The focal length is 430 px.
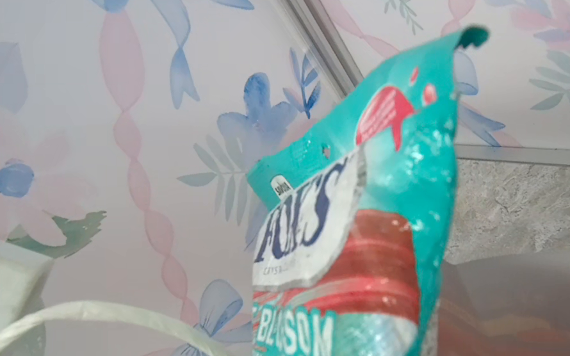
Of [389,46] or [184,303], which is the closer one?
[184,303]

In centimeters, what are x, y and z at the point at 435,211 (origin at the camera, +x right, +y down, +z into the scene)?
(2.6, 0.6, 7.1)

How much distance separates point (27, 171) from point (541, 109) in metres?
0.534

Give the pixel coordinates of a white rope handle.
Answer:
(86,312)

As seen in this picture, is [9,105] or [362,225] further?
[9,105]

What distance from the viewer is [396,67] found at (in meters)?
0.087

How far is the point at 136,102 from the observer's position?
502 millimetres

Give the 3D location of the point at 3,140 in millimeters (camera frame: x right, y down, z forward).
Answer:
(-238, -25, 434)

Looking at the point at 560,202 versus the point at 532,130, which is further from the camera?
the point at 532,130

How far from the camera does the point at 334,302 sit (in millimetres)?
80

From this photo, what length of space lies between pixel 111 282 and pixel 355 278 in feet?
1.521

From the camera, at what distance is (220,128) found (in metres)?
0.560

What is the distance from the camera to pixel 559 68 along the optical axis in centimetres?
42.8

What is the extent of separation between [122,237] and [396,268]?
46.5 cm

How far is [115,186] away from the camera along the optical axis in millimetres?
490

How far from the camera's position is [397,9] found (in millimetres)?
524

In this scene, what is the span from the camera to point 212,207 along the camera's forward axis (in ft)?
1.823

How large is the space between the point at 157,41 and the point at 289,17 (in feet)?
0.588
